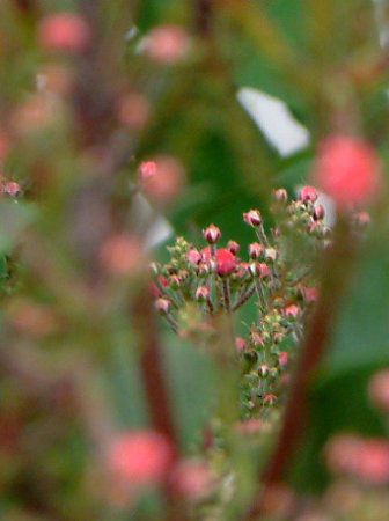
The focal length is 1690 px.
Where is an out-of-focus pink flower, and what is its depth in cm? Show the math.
Pixel: (347, 170)
Opposite edges: (331, 137), (362, 203)
Size in pixels = sqrt((362 - 331)^2 + (203 - 137)^2) = 73 px
Actual size ≈ 1.0 cm
Depth = focal length * actual size / size in pixels = 1690 * 1.0 / 73 = 23.2 cm
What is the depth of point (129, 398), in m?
0.267
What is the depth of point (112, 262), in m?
0.237
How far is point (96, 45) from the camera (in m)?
0.252
